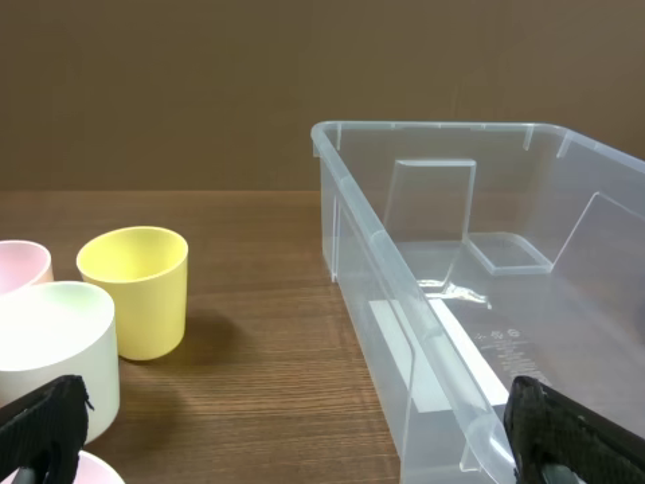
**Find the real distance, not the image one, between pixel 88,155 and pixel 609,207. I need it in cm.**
roughly 59.3 centimetres

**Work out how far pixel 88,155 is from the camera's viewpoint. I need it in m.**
Roughly 0.558 metres.

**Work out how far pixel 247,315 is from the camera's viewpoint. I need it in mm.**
I'd estimate 380 millimetres.

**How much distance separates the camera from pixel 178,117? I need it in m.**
Depth: 0.550 metres.

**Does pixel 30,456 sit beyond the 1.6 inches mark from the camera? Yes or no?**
yes

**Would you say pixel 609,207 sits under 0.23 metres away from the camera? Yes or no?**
no

